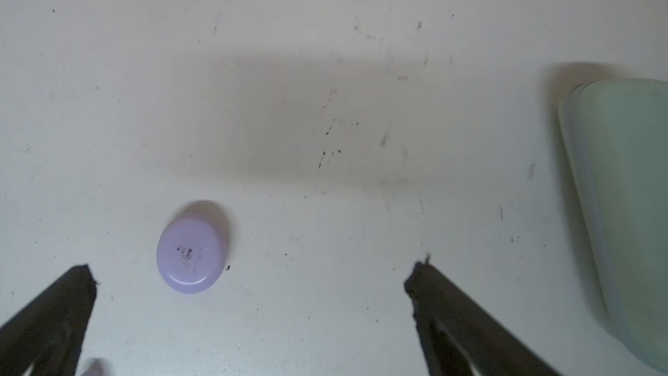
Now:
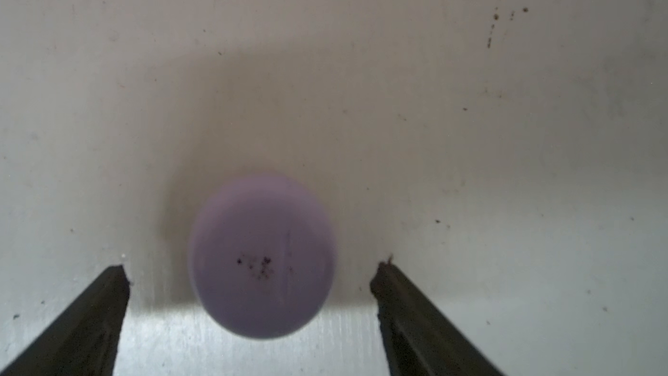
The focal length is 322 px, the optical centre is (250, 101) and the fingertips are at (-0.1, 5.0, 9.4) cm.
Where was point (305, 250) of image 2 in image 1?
[208, 247]
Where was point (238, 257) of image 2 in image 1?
[178, 247]
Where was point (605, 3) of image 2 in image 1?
[381, 152]
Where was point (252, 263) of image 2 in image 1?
[183, 250]
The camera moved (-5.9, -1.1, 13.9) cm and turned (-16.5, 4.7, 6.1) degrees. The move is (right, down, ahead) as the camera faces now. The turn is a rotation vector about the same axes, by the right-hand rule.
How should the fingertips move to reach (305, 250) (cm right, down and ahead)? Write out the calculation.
Match in image 1: (208, 247)
Lens distortion: small
Corrected for the turn = (208, 247) rotated by (16.5, -4.7, -6.1) degrees = (195, 151)
Disparity in x = 195 - 305 = -110 px
Pixels from centre = 195 - 250 = -55 px
Depth = (focal length * move right - pixels from centre * move ahead) / disparity = (322 * (-5.9) - (-55) * 13.9) / (-110) = (-1899.8 - (-764.5)) / (-110) = -1135.3 / (-110) = 10.3 cm
Right of the camera ~ 1.8 cm
Down from the camera ~ 4.5 cm
From the fingertips = (right, down, depth) - fingertips = (1.8, 4.5, 10.3) - (-0.1, 5.0, 9.4) = (1.9, -0.5, 0.9) cm
Would the fingertips close on that exact spot? maybe
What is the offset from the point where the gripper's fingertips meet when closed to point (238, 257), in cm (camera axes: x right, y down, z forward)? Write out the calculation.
Match in image 1: (178, 247)
Lens distortion: small
Corrected for the turn = (178, 247) rotated by (16.5, -4.7, -6.1) degrees = (167, 155)
Disparity in y = 155 - 257 = -102 px
Pixels from centre = 155 - 101 = 54 px
Depth = (focal length * move down - pixels from centre * move ahead) / disparity = (322 * (-1.1) - 54 * 13.9) / (-102) = (-354.2 - 750.6) / (-102) = -1104.8 / (-102) = 10.8 cm
Right of the camera ~ -0.4 cm
Down from the camera ~ 4.9 cm
From the fingertips = (right, down, depth) - fingertips = (-0.4, 4.9, 10.8) - (-0.1, 5.0, 9.4) = (-0.3, -0.1, 1.4) cm
Would the fingertips close on that exact spot? maybe
